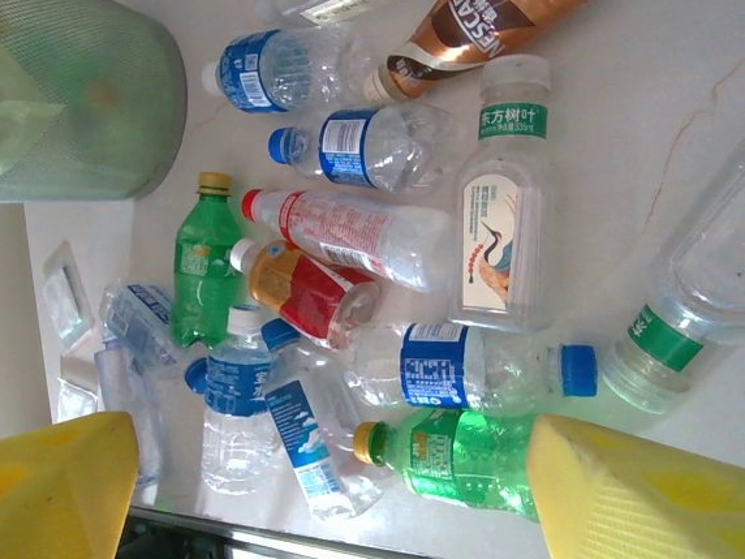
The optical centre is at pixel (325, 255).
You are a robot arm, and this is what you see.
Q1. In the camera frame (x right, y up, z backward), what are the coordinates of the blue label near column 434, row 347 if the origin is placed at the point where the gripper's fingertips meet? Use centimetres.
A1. (6.8, -2.5, -23.1)

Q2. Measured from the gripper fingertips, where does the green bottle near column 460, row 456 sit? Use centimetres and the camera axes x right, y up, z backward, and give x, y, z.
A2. (8.2, -9.1, -22.1)

